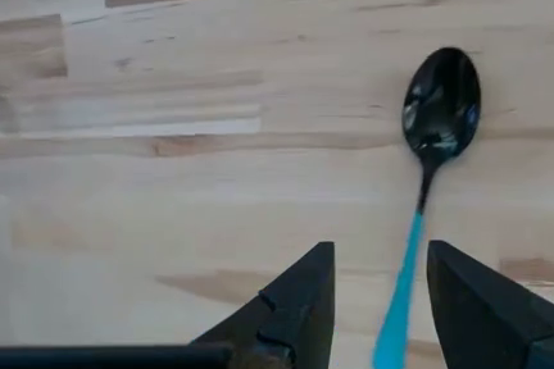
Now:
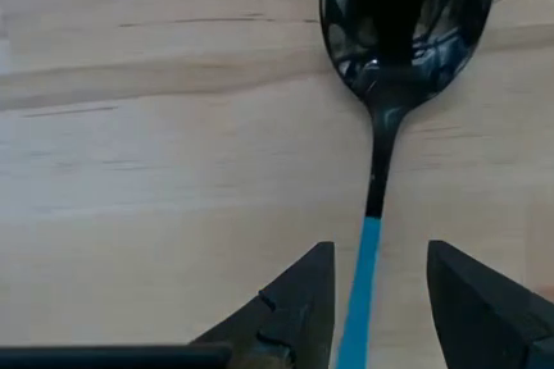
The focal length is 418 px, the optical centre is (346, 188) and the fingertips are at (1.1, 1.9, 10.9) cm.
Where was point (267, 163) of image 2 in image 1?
[370, 183]
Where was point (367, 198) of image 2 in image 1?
[417, 204]
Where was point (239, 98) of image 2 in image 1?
[360, 152]
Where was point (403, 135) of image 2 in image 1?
[437, 175]
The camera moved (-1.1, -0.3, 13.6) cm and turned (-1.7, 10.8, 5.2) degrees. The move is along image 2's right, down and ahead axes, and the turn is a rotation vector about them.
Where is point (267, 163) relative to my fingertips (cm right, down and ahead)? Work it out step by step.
Match in image 1: (370, 183)
Lens distortion: small
Without the rotation = (370, 183) rotated by (1.7, -10.8, -5.2) degrees = (290, 172)
Parallax in x = 290 - 267 = 23 px
Pixels from centre = 290 - 346 = -56 px
Depth = (focal length · move right - pixels from centre · move ahead) / parallax = (418 · (-1.1) - (-56) · 13.6) / 23 = (-459.8 - (-761.6)) / 23 = 301.8 / 23 = 13.1 cm
Right of the camera = (x - centre x) · depth / focal length = (267 - 346) · 13.1 / 418 = -2.5 cm
Down from the camera = (y - centre y) · depth / focal length = (163 - 188) · 13.1 / 418 = -0.8 cm
From the fingertips = (right, down, depth) - fingertips = (-2.5, -0.8, 13.1) - (1.1, 1.9, 10.9) = (-3.6, -2.7, 2.2) cm
Would closing now pinch that exact spot? no
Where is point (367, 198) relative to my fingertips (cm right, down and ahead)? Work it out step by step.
Match in image 1: (417, 204)
Lens distortion: small
Without the rotation = (417, 204) rotated by (1.7, -10.8, -5.2) degrees = (338, 189)
Parallax in x = 338 - 367 = -29 px
Pixels from centre = 338 - 346 = -8 px
Depth = (focal length · move right - pixels from centre · move ahead) / parallax = (418 · (-1.1) - (-8) · 13.6) / (-29) = (-459.8 - (-108.8)) / (-29) = -351 / (-29) = 12.1 cm
Right of the camera = (x - centre x) · depth / focal length = (367 - 346) · 12.1 / 418 = 0.6 cm
Down from the camera = (y - centre y) · depth / focal length = (198 - 188) · 12.1 / 418 = 0.3 cm
From the fingertips = (right, down, depth) - fingertips = (0.6, 0.3, 12.1) - (1.1, 1.9, 10.9) = (-0.5, -1.6, 1.2) cm
Would closing now pinch that exact spot? no
